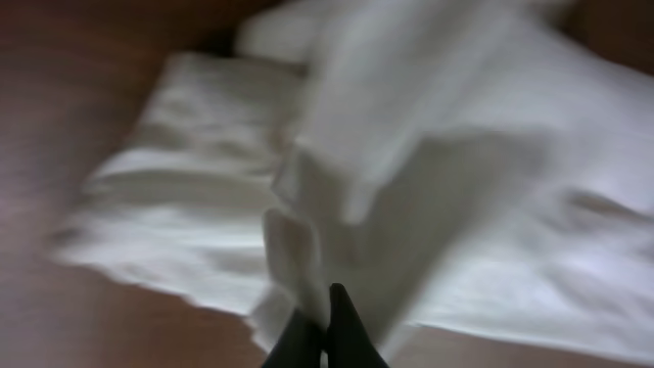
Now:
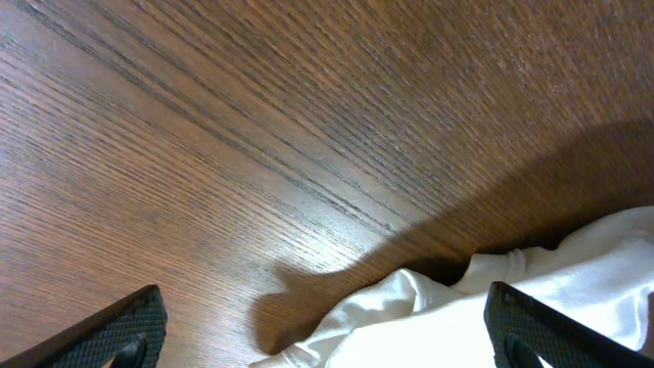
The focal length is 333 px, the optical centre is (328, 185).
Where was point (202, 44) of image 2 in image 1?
out of view
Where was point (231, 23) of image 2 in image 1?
out of view
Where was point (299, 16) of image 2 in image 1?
out of view
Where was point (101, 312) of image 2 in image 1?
on the gripper
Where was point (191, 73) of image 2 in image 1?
out of view
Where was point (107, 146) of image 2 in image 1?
out of view
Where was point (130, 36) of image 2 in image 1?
out of view
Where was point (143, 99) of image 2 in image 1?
out of view
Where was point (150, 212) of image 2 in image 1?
out of view
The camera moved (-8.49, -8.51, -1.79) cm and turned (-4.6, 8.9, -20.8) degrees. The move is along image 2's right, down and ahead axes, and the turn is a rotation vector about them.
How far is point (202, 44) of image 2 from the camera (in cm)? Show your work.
Same point in image 1: out of view, so can't triangulate
Depth ≈ 9.2 cm
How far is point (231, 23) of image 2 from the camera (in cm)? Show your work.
Same point in image 1: out of view, so can't triangulate
Depth ≈ 8.9 cm
